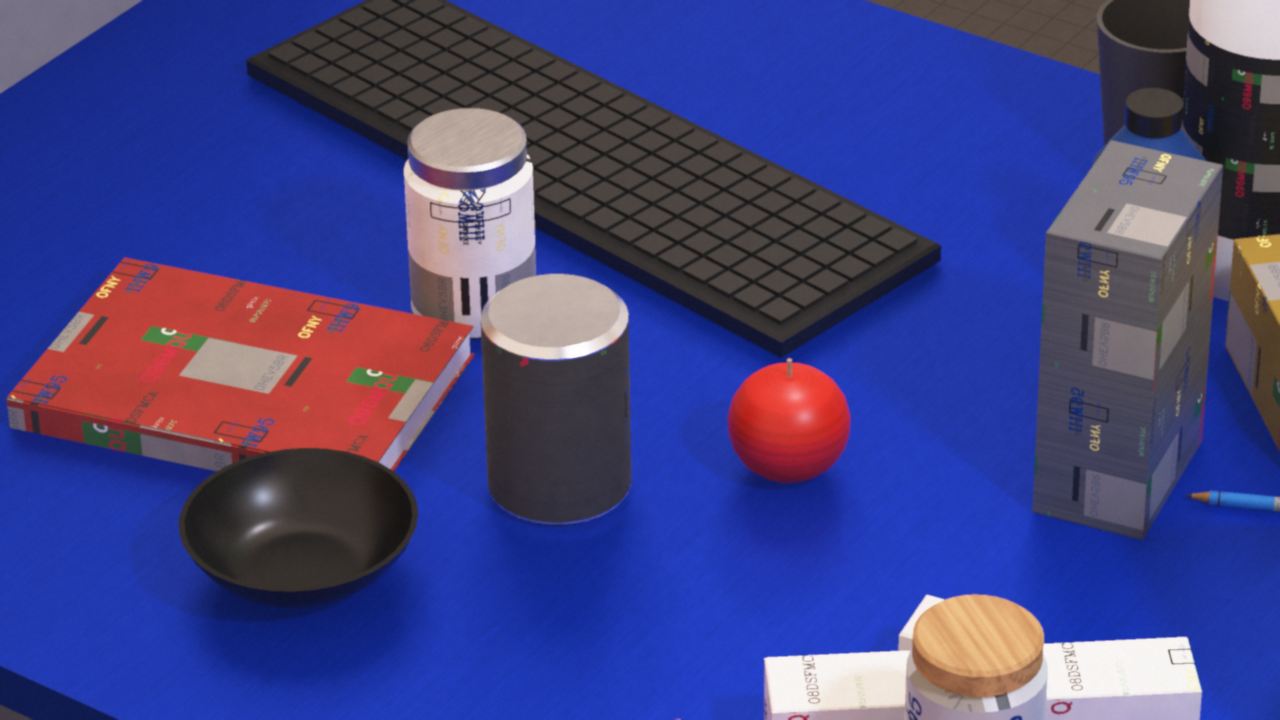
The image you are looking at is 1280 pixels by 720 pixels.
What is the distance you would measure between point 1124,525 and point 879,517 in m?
0.124

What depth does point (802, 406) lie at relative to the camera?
2.135 m

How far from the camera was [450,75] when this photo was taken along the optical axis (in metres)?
2.481

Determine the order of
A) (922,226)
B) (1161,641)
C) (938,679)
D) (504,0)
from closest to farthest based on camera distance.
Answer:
(938,679), (1161,641), (922,226), (504,0)

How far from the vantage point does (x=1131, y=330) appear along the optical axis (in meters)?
2.058

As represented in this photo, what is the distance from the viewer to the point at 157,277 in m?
2.302

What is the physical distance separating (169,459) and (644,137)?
0.380 metres

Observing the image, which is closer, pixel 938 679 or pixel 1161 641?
pixel 938 679

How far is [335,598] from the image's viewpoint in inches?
81.31

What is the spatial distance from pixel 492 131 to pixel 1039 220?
1.088ft

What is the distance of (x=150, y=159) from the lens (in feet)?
8.001

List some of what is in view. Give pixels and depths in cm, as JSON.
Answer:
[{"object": "keyboard", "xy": [611, 169], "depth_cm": 239.1}]

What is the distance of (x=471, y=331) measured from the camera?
2.271m

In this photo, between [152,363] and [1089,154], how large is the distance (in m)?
0.566

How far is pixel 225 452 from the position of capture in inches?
85.68

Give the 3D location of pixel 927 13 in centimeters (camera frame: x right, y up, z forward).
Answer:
(28.3, 34.1, 414.0)

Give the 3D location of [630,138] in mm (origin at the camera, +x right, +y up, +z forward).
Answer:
(-5, 127, 2419)
